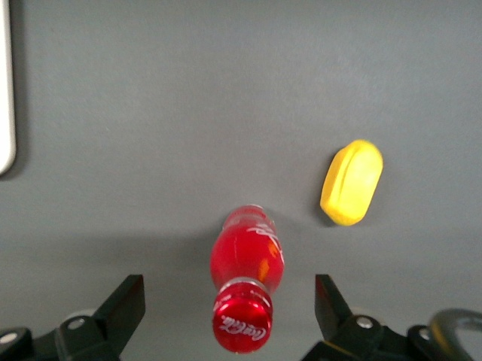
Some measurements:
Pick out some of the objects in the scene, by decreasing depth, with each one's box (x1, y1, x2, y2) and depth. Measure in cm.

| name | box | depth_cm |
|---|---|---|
| yellow plastic object | [320, 140, 383, 226] | 27.2 |
| red soda bottle | [211, 205, 284, 353] | 17.1 |

